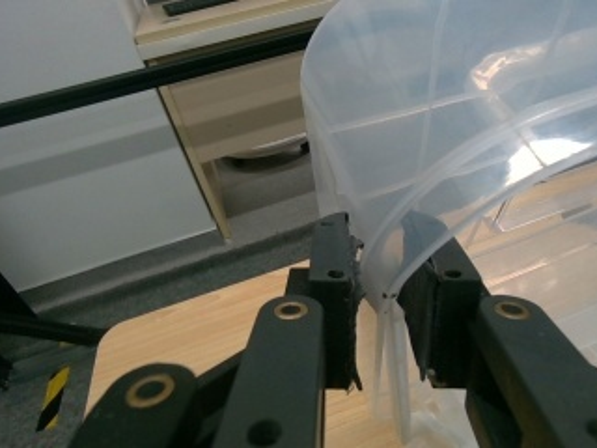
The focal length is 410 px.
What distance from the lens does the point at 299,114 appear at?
1404 millimetres

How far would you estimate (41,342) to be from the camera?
133.1 cm

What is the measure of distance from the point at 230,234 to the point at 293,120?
49.7cm

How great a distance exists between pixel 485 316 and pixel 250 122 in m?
1.367

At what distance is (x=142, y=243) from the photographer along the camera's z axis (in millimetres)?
1482

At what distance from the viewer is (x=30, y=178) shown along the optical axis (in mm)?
1271

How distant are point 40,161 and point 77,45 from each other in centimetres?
36.0

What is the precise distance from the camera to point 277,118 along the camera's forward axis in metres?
1.393

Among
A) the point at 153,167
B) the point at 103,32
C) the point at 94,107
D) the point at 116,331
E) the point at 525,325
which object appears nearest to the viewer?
the point at 525,325

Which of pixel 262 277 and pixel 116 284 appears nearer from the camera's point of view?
pixel 262 277

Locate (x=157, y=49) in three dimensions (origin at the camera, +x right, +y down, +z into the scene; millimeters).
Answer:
(-392, -490, 1170)

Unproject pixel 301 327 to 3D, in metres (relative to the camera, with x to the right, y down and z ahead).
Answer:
(0.001, 0.017, 0.068)

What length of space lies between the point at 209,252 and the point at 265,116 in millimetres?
540

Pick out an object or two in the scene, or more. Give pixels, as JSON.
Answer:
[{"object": "lid", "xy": [500, 122]}]

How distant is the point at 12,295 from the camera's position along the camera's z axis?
1198 millimetres

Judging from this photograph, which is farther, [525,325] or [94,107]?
[94,107]

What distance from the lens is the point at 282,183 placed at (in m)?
1.829

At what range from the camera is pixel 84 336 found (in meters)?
1.244
